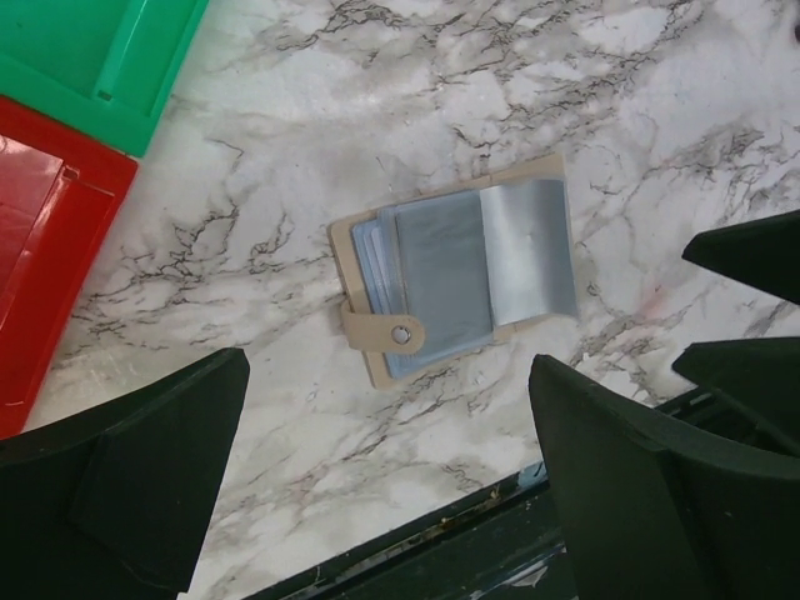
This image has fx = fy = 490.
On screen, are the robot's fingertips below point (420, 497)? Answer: No
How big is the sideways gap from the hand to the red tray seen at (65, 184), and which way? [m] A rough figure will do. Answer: 0.11 m to the left
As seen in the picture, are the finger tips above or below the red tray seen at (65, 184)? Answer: Below
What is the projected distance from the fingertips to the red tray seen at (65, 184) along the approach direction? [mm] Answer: Approximately 59 mm
